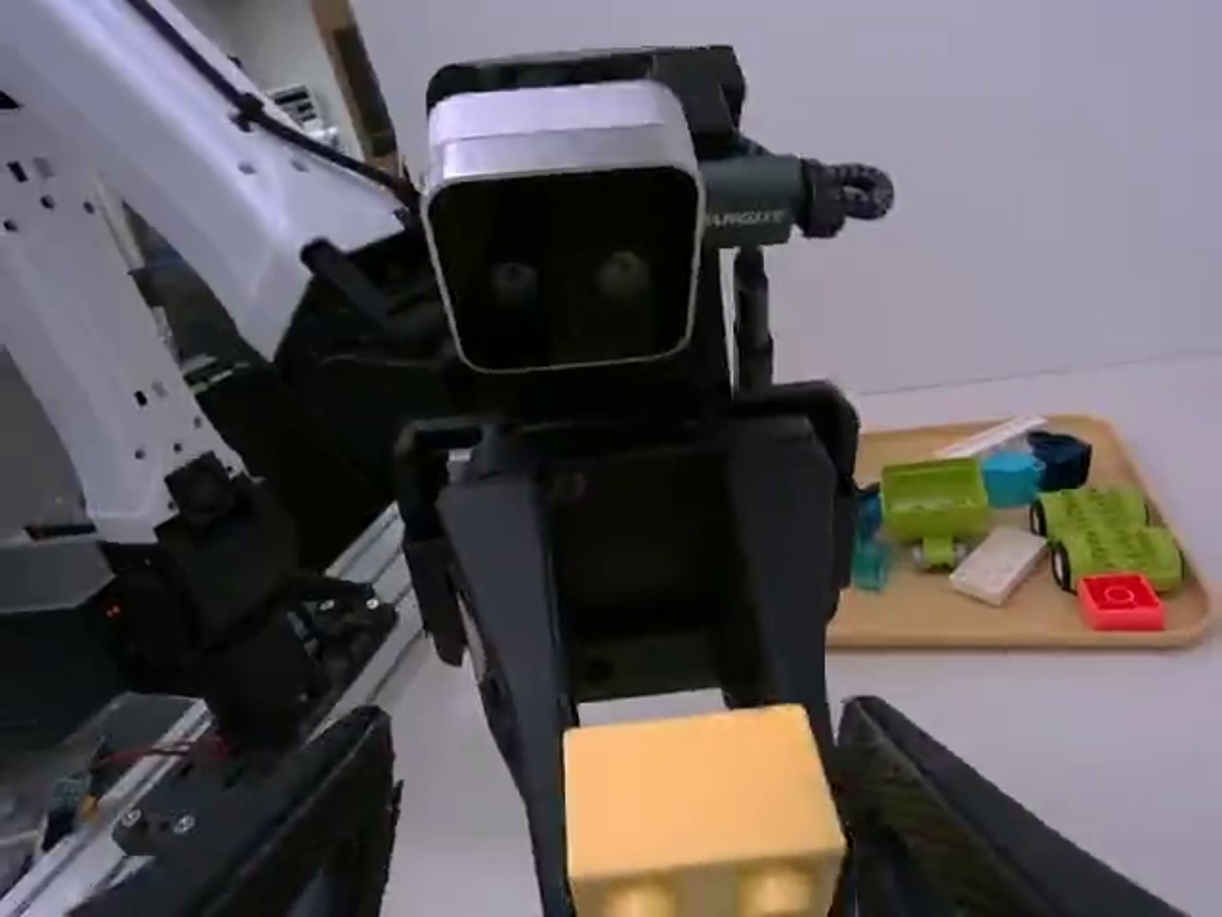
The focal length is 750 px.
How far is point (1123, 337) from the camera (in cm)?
67.9
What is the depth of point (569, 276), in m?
0.12
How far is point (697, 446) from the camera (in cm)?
14.8
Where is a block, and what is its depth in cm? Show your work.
Position in the image: (705, 812)
Edge pixels: (566, 810), (835, 810)
Size in the image = 835 - 566 = 269 px
Real size ≈ 3.1 cm
Depth = focal length × real size / size in the image = 750 × 3.1 / 269 = 8.6 cm
